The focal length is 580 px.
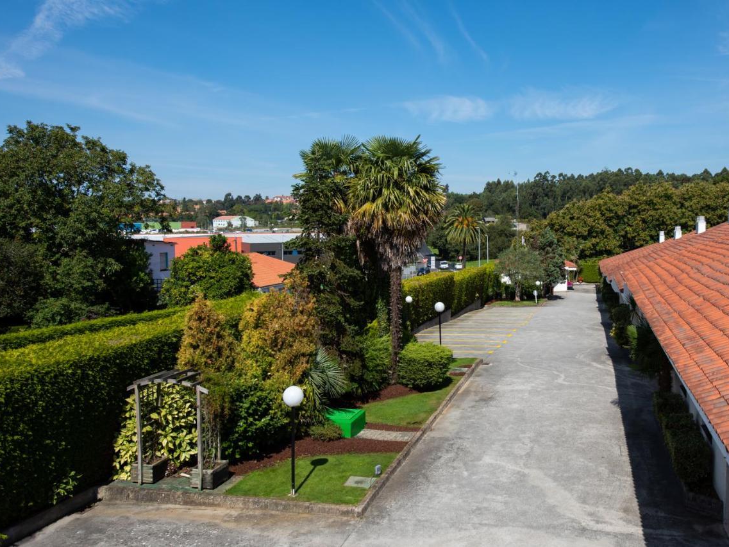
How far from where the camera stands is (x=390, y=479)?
12.4m

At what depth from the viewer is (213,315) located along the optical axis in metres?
13.1

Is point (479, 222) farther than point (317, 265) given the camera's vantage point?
Yes

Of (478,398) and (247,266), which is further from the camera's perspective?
(247,266)

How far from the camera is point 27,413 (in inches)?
399

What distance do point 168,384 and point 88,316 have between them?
15.8m

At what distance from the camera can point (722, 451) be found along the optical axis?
6341 mm

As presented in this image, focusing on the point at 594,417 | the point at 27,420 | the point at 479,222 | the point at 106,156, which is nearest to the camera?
the point at 27,420

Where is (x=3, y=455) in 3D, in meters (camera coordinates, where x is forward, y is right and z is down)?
(9.69, -5.95, 3.00)

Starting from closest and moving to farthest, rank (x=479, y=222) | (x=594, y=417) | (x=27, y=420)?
(x=27, y=420)
(x=594, y=417)
(x=479, y=222)

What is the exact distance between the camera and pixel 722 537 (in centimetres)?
944

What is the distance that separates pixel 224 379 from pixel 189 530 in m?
3.33

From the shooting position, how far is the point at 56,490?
1077cm

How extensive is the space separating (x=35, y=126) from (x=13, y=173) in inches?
109

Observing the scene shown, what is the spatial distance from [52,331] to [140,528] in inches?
333

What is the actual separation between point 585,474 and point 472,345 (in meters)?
16.5

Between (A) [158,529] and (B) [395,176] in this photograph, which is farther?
(B) [395,176]

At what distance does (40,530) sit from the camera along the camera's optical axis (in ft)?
33.9

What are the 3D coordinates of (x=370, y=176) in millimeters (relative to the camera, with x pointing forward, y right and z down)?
(18437, 186, -3084)

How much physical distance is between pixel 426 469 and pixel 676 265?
10511mm

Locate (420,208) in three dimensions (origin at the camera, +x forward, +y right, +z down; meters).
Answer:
(18.40, 1.77, -2.07)

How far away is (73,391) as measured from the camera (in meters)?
11.0

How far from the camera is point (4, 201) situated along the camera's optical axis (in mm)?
26224
